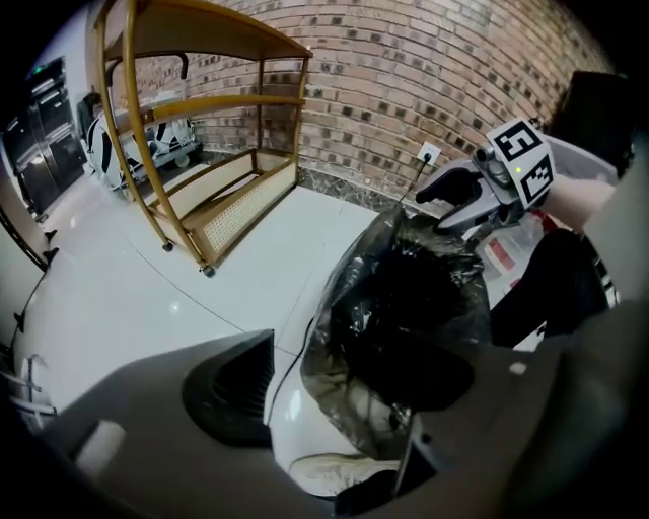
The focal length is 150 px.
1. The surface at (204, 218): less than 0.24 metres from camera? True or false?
False.
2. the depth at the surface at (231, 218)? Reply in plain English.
I'd estimate 0.433 metres.
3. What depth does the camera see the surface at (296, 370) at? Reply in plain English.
Approximately 0.330 metres.
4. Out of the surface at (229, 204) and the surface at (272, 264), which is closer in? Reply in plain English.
That would be the surface at (229, 204).
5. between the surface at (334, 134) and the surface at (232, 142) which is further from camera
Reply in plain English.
The surface at (232, 142) sits farther back.
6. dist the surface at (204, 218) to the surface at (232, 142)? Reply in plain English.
Around 0.811 metres, point to point.
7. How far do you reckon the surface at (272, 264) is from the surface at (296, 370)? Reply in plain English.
Roughly 0.335 metres.
